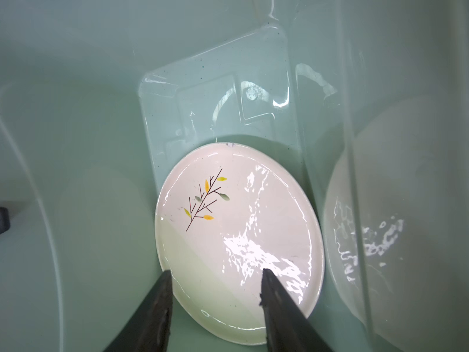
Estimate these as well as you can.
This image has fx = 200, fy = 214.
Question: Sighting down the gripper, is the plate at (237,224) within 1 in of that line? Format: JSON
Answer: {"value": false}

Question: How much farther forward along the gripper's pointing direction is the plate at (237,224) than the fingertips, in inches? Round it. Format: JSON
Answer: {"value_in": 5}

